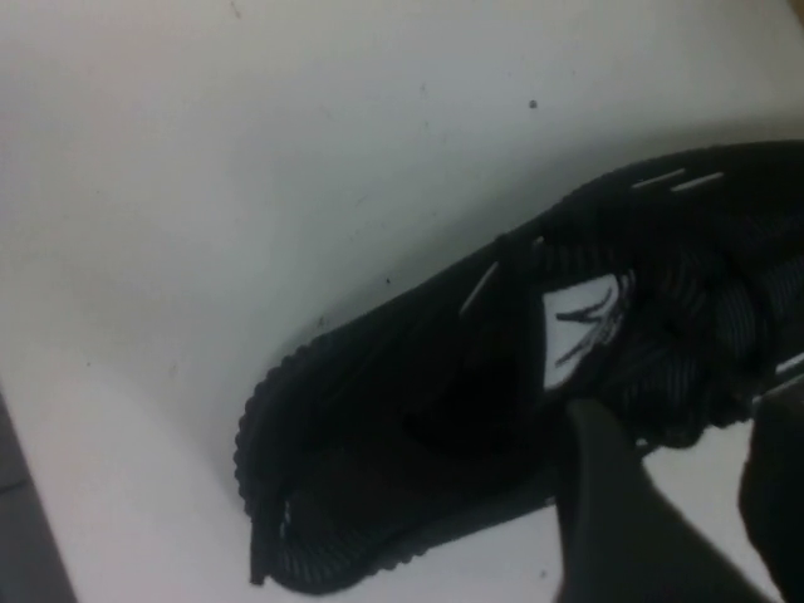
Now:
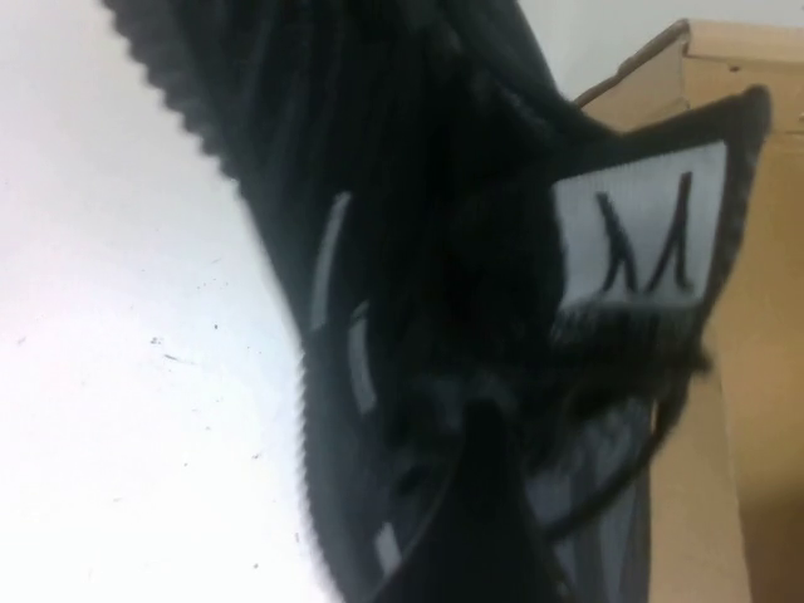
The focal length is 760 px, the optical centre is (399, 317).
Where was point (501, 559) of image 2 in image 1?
on the gripper
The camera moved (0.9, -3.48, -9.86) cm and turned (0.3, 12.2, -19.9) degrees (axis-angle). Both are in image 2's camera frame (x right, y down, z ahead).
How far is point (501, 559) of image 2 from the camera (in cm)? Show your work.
Same point in image 1: it moves with the camera, so can't triangulate
Estimated depth ≈ 6.9 cm
